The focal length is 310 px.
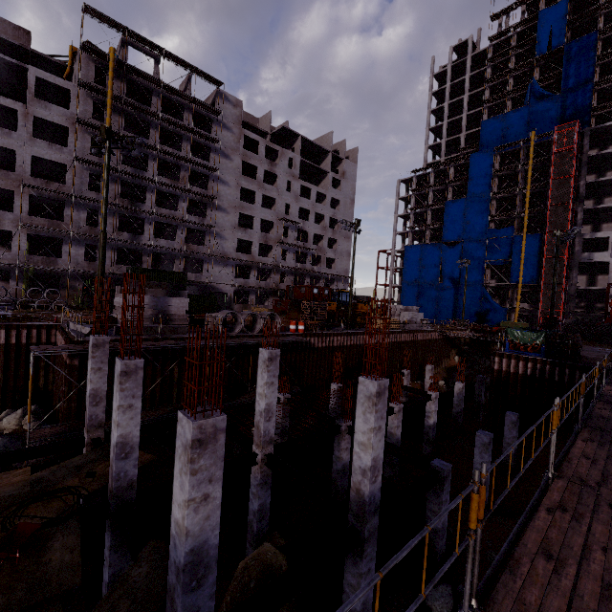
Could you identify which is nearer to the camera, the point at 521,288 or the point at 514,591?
the point at 514,591

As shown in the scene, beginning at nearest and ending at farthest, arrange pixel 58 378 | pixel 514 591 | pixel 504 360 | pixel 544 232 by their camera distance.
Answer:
1. pixel 514 591
2. pixel 58 378
3. pixel 504 360
4. pixel 544 232

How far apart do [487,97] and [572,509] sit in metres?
78.0

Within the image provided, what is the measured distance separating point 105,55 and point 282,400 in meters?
42.3

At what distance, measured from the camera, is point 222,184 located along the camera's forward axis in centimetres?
4538

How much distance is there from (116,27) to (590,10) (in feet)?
229

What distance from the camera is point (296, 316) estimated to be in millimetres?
34750

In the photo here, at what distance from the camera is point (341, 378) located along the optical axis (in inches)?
1171

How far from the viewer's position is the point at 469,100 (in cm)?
6512

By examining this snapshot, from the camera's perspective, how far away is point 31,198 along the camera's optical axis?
114ft

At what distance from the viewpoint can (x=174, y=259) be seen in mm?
42938

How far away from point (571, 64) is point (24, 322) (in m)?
79.5

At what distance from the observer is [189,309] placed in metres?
37.8

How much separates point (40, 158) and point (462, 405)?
49.2m

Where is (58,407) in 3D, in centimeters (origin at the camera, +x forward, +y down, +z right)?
(1817, 605, -1468)

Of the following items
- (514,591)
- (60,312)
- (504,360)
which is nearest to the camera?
(514,591)

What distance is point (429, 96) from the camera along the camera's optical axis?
2724 inches

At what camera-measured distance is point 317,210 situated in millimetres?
58750

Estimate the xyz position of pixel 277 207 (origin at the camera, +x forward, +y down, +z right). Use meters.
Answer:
(52.38, -16.78, -4.83)

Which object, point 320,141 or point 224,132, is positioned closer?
point 224,132

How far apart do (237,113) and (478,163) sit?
43.0 metres

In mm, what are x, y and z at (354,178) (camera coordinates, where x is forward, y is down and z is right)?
(65250, -27221, 10297)

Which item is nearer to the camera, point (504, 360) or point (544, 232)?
point (504, 360)
